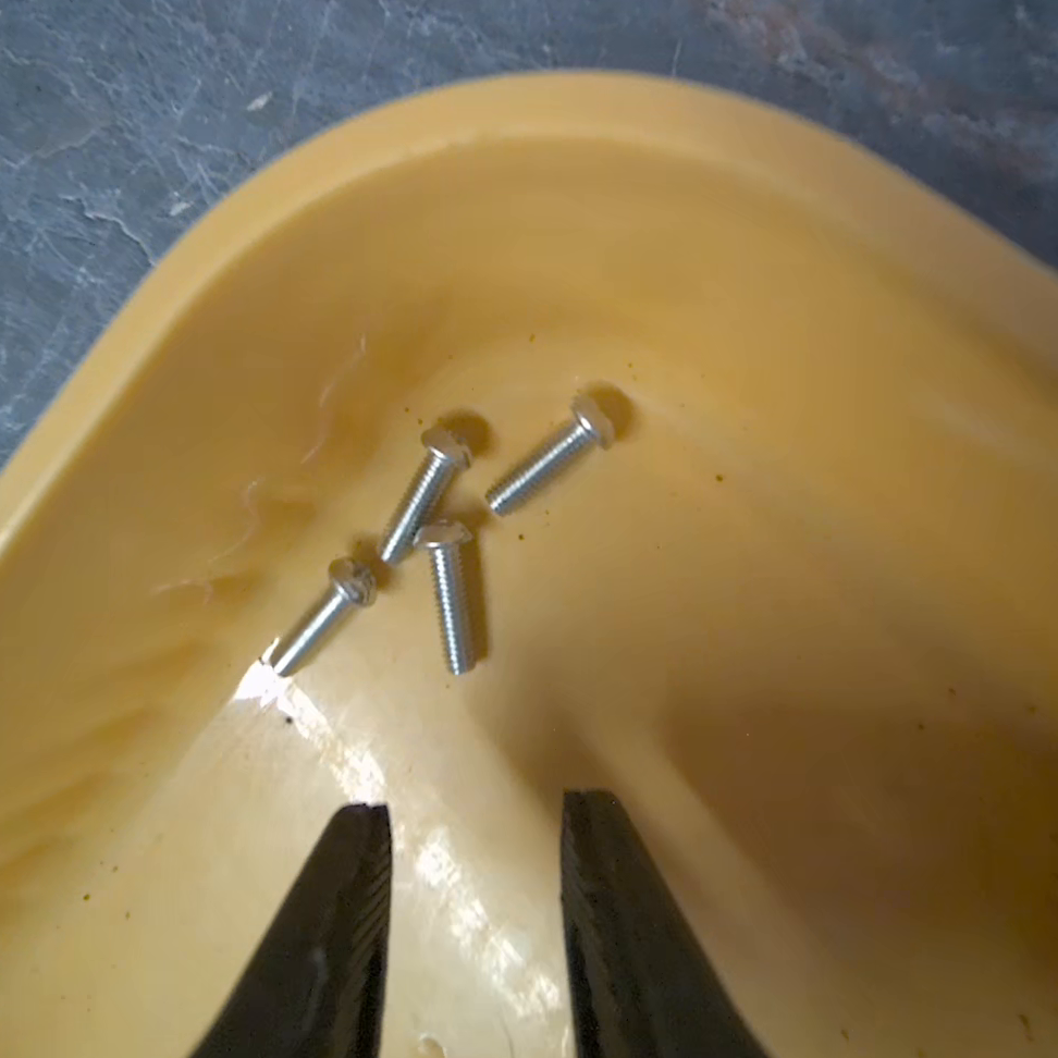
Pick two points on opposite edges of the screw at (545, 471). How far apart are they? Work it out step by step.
Actual size ≈ 2.3 cm
Endpoints: (507, 514), (602, 410)
Size in the image = √((602 − 507)² + (514 − 410)²) = 141 px
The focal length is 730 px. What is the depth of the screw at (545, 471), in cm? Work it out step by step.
Distance from the camera = focal length × actual size / size in the image = 730 × 2.3 / 141 = 11.9 cm
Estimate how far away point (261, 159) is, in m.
0.141
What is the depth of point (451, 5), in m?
0.135
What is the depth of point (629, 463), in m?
0.123
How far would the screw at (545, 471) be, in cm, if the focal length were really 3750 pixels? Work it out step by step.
Distance from the camera = focal length × actual size / size in the image = 3750 × 2.3 / 141 = 61.2 cm
